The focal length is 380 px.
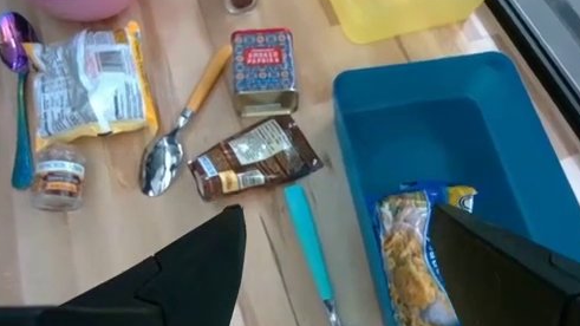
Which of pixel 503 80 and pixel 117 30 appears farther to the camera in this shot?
pixel 117 30

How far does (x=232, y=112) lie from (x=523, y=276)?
376 mm

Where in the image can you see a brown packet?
[254, 162]

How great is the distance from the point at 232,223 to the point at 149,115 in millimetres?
338

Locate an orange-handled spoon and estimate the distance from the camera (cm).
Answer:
(190, 104), 41.7 cm

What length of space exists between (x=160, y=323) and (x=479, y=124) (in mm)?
430

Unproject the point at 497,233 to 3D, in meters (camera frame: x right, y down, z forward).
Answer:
(0.049, 0.016, 0.087)

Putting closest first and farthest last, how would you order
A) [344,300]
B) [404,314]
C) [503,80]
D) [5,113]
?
1. [404,314]
2. [344,300]
3. [503,80]
4. [5,113]

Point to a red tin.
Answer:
[260,69]

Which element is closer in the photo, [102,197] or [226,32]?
[102,197]

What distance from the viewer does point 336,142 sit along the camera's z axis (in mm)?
411

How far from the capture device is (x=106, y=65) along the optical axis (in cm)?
39.4

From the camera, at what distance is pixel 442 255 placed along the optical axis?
107 mm

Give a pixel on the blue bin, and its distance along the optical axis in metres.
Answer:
(431, 128), 0.415 metres

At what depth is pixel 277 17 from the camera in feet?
1.554

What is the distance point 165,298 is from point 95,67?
0.388 metres

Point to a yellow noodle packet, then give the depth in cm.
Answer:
(415, 263), 32.9 cm

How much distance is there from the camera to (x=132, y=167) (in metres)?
0.400

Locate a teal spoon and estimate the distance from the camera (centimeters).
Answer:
(315, 263), 35.4 centimeters

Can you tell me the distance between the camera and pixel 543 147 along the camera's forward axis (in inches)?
13.45

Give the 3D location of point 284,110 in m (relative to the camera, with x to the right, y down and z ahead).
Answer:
(-0.006, -0.057, 0.416)

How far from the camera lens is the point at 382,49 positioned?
456 millimetres

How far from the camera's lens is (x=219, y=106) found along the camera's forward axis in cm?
42.7
